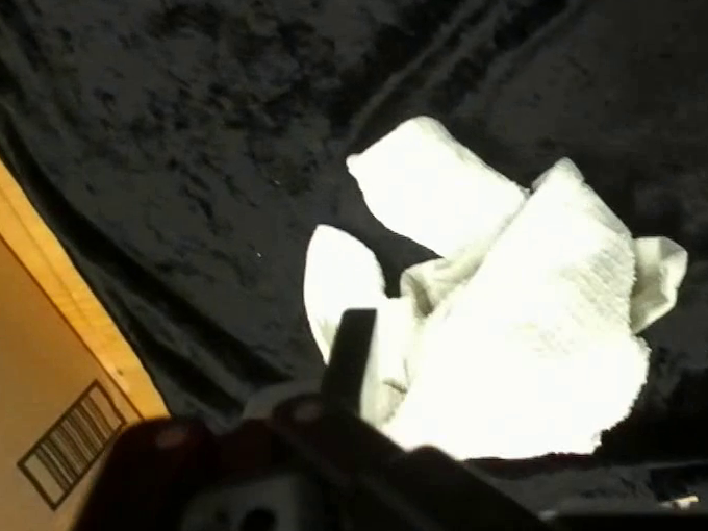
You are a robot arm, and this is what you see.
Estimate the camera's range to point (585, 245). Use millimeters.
310mm
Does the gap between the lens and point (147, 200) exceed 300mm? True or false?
true
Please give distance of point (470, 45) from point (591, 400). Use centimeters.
16.5cm
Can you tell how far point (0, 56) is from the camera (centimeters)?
42.6cm
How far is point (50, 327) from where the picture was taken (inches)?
20.1in
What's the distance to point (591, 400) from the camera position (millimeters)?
316mm
